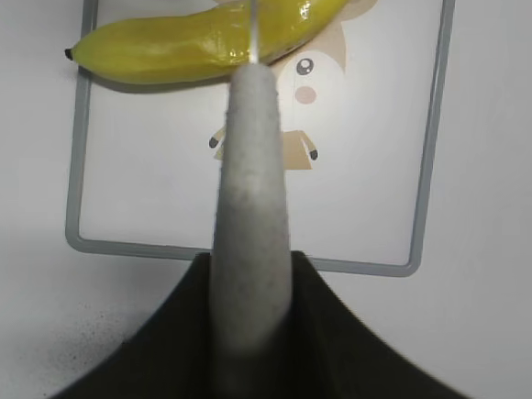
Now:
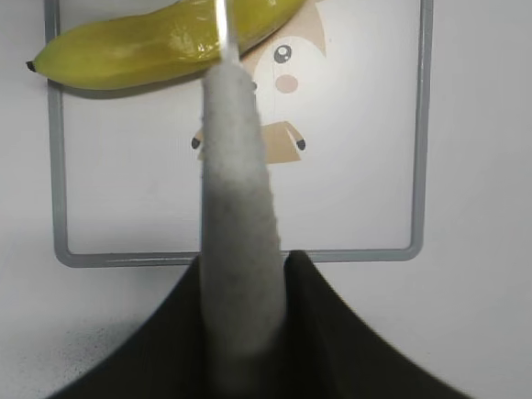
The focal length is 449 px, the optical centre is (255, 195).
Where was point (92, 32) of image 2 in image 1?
[131, 28]
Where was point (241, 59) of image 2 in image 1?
[269, 66]
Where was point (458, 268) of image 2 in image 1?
[452, 287]
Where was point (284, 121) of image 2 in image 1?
[300, 130]
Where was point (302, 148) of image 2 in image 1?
[314, 158]
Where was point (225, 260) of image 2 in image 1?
moved
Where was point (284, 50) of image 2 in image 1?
[307, 64]
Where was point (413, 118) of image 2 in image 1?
[422, 140]
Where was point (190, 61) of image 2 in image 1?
[221, 65]
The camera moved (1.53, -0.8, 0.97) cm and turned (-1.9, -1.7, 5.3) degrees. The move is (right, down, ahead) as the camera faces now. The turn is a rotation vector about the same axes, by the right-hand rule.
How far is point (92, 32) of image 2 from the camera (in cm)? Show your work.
In image 1: (131, 28)
Lens distortion: small
With the camera's turn undone = (131, 28) rotated by (1.9, 1.7, -5.3) degrees = (128, 24)
Disparity in x = 128 − 92 = 36 px
Pixels from centre = 128 − 255 = -127 px
Depth = (focal length × move right − pixels from centre × move ahead) ÷ disparity = (449 × 1.53 − (-127) × 0.97) ÷ 36 = (686.97 − (-123.19)) ÷ 36 = 810.16 ÷ 36 = 22.5 cm
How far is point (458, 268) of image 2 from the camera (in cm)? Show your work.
In image 1: (452, 287)
Lens distortion: small
With the camera's turn undone = (452, 287) rotated by (1.9, 1.7, -5.3) degrees = (474, 253)
Disparity in x = 474 − 458 = 16 px
Pixels from centre = 474 − 255 = 219 px
Depth = (focal length × move right − pixels from centre × move ahead) ÷ disparity = (449 × 1.53 − 219 × 0.97) ÷ 16 = (686.97 − 212.43) ÷ 16 = 474.54 ÷ 16 = 29.7 cm
